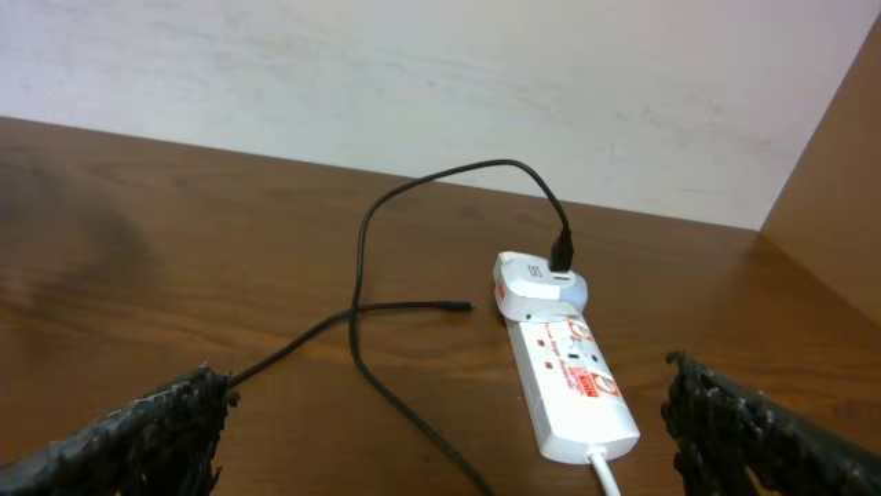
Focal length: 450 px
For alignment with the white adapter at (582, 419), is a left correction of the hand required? No
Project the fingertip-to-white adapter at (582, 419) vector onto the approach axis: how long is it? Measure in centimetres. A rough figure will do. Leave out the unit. 14
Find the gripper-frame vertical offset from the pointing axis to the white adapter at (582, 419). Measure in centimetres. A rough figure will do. 14 down
